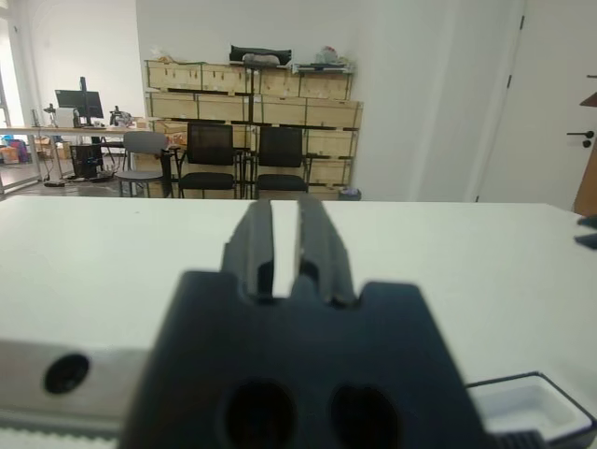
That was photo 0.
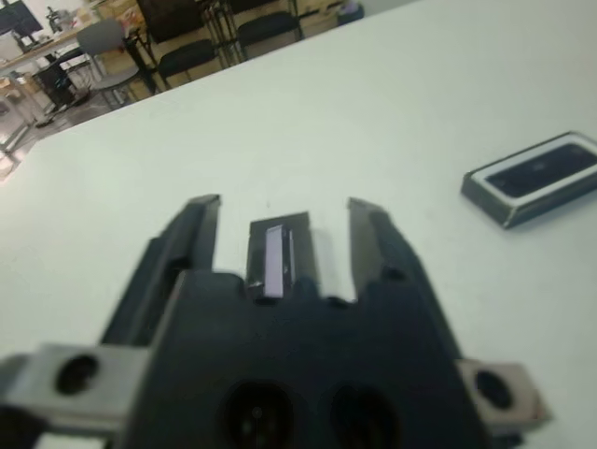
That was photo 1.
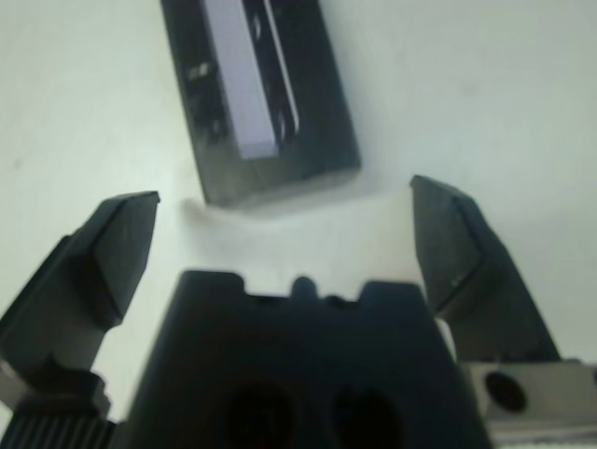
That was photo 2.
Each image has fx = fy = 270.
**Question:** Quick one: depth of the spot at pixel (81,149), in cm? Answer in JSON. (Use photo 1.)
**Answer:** {"answer_cm": 52}

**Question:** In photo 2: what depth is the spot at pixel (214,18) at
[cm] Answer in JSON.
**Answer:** {"answer_cm": 9}

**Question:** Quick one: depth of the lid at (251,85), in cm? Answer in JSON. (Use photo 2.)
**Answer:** {"answer_cm": 9}

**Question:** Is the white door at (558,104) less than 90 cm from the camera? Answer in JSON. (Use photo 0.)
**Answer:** {"answer": false}

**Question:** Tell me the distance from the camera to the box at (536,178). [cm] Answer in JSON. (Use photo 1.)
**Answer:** {"answer_cm": 20}

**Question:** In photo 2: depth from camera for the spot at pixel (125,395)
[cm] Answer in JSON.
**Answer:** {"answer_cm": 12}

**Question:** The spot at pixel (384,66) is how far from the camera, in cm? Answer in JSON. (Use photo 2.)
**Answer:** {"answer_cm": 11}

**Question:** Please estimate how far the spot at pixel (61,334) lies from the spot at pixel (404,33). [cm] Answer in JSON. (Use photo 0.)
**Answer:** {"answer_cm": 305}

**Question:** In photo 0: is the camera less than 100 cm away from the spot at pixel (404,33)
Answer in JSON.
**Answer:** {"answer": false}

